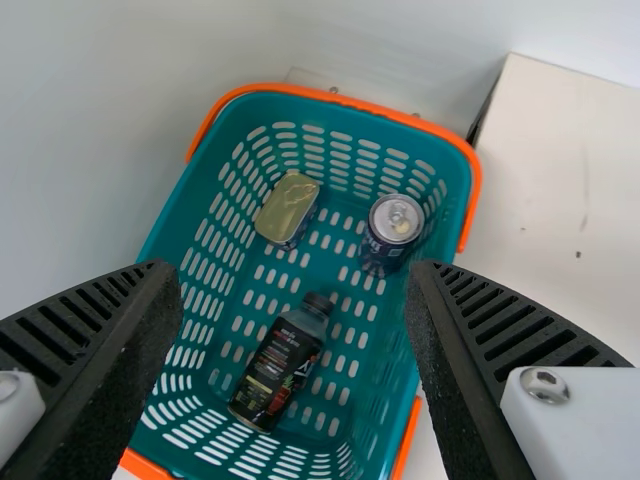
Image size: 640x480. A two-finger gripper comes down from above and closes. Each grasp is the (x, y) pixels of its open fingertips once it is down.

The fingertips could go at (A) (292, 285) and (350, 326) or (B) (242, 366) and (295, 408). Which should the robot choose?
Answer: B

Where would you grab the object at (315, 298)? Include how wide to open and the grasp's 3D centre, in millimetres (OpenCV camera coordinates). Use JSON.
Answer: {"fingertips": [[257, 337], [318, 376]], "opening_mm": 87, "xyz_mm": [-38, 146, 462]}

